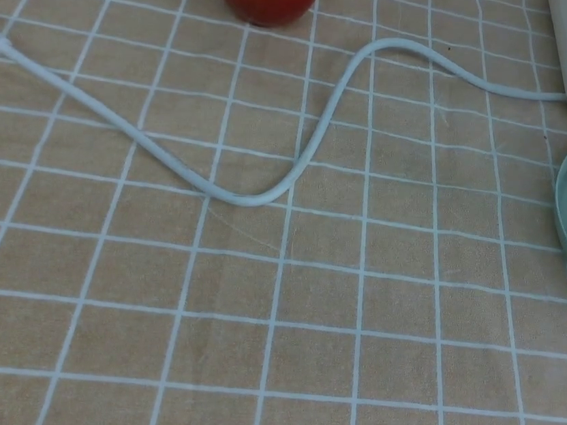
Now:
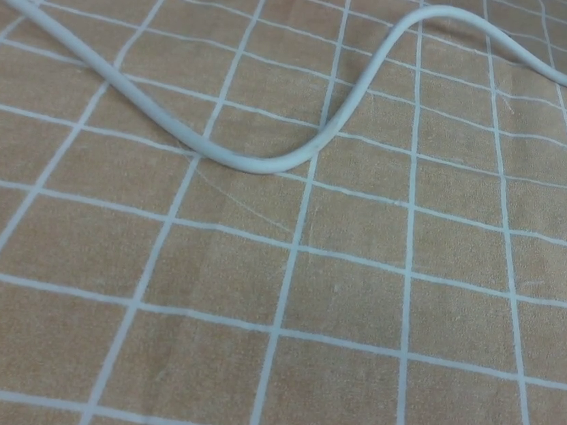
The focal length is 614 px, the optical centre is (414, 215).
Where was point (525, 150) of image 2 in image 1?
[454, 158]
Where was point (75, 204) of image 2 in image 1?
[131, 245]
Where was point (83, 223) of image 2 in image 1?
[138, 258]
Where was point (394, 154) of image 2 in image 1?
[351, 176]
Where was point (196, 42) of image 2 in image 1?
[196, 95]
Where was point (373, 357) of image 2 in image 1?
[338, 336]
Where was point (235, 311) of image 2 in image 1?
[244, 312]
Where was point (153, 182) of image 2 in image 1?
[179, 221]
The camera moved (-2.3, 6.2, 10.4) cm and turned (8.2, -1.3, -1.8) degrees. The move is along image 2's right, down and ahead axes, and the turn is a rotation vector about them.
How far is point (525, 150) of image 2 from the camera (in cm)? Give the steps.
Match in image 1: (454, 158)
Lens distortion: small
With the camera's turn undone = (454, 158) rotated by (-8.2, 1.3, 1.8) degrees = (468, 248)
Parallax in y = 248 - 150 = 98 px
Pixels from centre = 248 - 215 = 33 px
Depth = (focal length · move down - pixels from centre · move ahead) / parallax = (614 · 6.2 - 33 · 10.4) / 98 = (3806.8 - 343.2) / 98 = 3463.6 / 98 = 35.3 cm
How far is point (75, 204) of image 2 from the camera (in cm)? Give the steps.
Match in image 1: (131, 245)
Lens distortion: small
With the camera's turn undone = (131, 245) rotated by (-8.2, 1.3, 1.8) degrees = (141, 325)
Parallax in y = 325 - 204 = 121 px
Pixels from centre = 325 - 215 = 110 px
Depth = (focal length · move down - pixels from centre · move ahead) / parallax = (614 · 6.2 - 110 · 10.4) / 121 = (3806.8 - 1144) / 121 = 2662.8 / 121 = 22.0 cm
